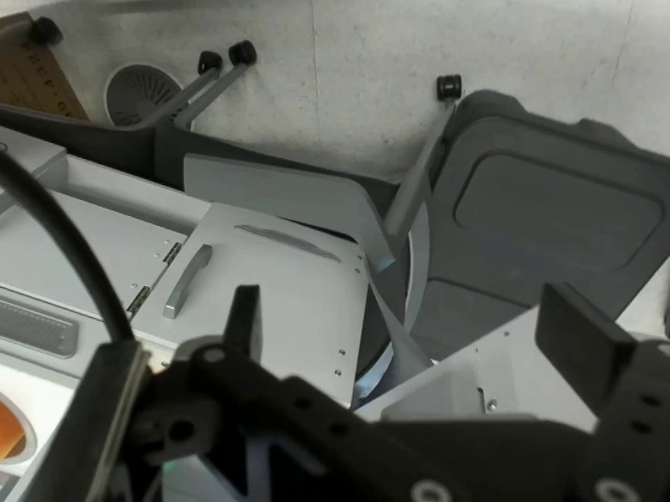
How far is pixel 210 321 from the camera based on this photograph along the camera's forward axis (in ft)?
1.896

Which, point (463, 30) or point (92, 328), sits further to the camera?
point (463, 30)

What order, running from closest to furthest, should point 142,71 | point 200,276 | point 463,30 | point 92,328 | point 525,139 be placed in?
point 92,328 < point 200,276 < point 525,139 < point 463,30 < point 142,71

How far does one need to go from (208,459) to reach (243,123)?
4.063ft

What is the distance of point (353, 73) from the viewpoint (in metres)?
1.161

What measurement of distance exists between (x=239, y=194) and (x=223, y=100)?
745 mm

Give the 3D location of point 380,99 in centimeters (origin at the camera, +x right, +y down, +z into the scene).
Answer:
(10.3, -35.1, 118.8)

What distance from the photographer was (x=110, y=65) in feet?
4.072

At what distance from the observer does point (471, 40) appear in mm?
1089

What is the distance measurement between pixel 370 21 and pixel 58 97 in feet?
2.599

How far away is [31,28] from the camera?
1.172 metres

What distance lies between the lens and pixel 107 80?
125.8cm

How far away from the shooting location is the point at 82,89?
4.246ft

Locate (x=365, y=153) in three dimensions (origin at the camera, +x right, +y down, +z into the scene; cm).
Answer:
(7.4, -24.2, 127.7)

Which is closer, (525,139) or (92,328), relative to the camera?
(92,328)

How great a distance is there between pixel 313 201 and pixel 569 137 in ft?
1.724

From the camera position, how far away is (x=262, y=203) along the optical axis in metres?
0.591

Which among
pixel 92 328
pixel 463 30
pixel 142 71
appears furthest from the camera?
pixel 142 71

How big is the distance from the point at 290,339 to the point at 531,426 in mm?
508

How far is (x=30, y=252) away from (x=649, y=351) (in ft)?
2.066

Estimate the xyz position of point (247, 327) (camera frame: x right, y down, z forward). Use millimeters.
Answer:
(-22, 19, 127)

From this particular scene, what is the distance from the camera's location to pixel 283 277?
66.9cm

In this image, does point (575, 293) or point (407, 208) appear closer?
point (575, 293)
